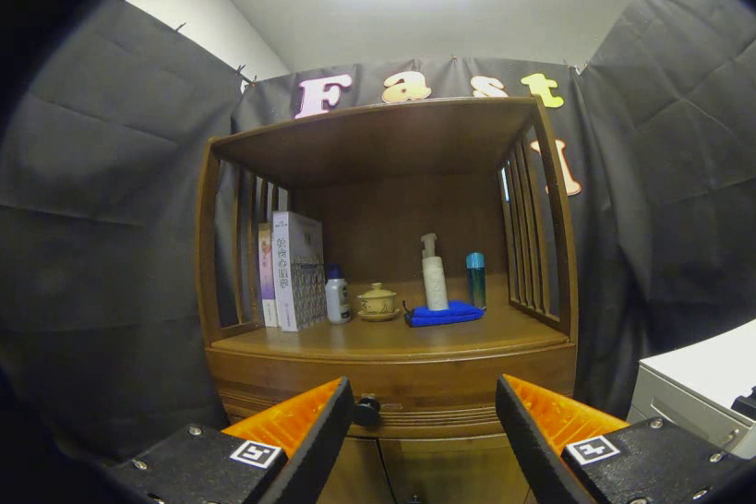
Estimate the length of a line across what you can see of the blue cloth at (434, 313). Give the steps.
Real span ≈ 13.3 cm
Edge pixels: (405, 318), (478, 308)
Span in pixels = √((478 - 405)² + (318 - 308)²) = 74 px
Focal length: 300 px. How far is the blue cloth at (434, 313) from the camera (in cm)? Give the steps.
Distance from the camera = focal length · real span / span in pixels = 300 · 13.3 / 74 = 53.9 cm
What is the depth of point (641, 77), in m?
0.727
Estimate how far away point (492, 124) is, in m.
0.432
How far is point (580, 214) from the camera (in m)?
1.127
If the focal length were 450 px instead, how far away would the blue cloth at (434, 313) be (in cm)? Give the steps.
Distance from the camera = focal length · real span / span in pixels = 450 · 13.3 / 74 = 80.9 cm
